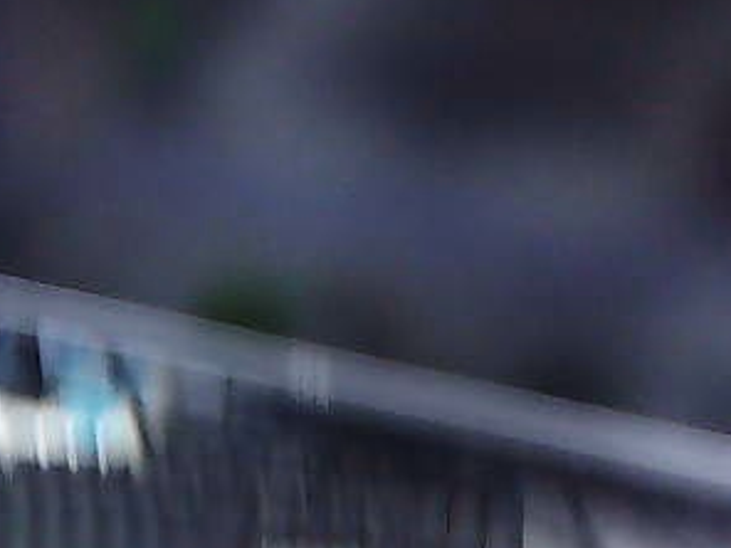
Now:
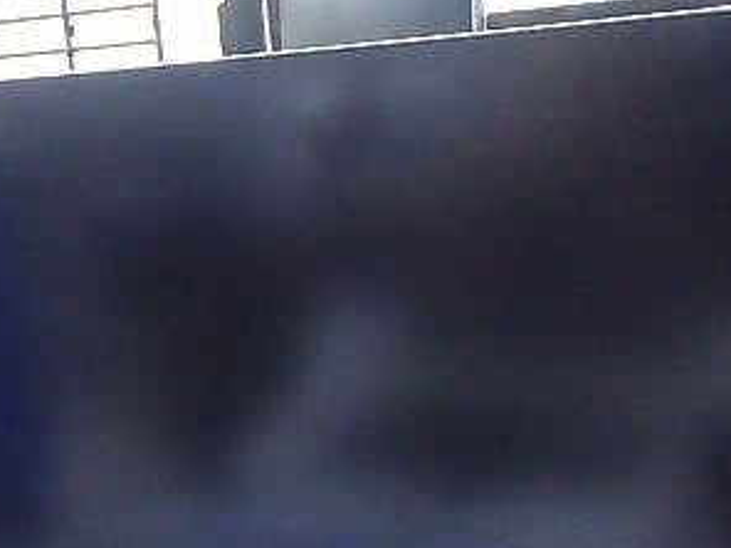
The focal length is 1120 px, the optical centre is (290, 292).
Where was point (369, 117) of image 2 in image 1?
out of view
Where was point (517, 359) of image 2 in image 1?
[579, 23]
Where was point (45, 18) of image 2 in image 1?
out of view
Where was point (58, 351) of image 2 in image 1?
out of view
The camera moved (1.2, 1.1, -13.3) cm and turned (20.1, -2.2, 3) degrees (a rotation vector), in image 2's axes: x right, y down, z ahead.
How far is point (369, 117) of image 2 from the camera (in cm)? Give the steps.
In image 1: out of view, so can't triangulate
Depth ≈ 58.4 cm
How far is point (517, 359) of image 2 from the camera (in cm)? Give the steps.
In image 1: (579, 23)
Lens distortion: small
Without the rotation = (579, 23) rotated by (-20.1, 2.2, -3) degrees = (614, 405)
Shift in x = 614 − 517 = 97 px
Pixels from centre = 614 − 290 = 324 px
Depth = (focal length × move right − pixels from centre × move ahead) / shift = (1120 × 1.2 − 324 × (-13.3)) / 97 = (1344 − (-4309.2)) / 97 = 5653.2 / 97 = 58.3 cm
